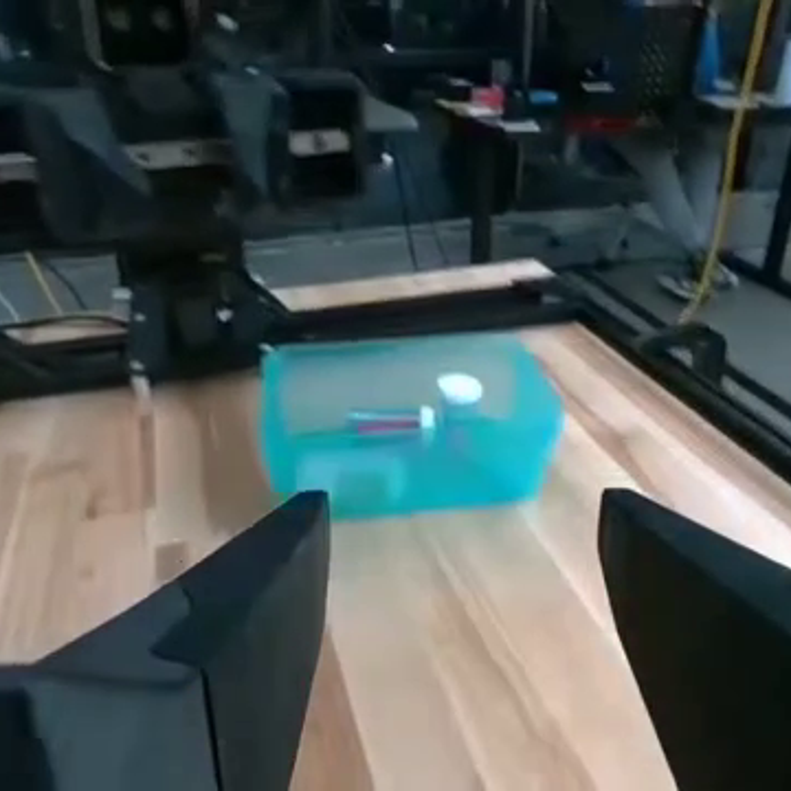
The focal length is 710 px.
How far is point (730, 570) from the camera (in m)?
0.075
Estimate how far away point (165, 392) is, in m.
0.576
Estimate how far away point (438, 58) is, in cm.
331.9
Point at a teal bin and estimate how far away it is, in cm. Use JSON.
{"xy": [365, 398], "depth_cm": 50.1}
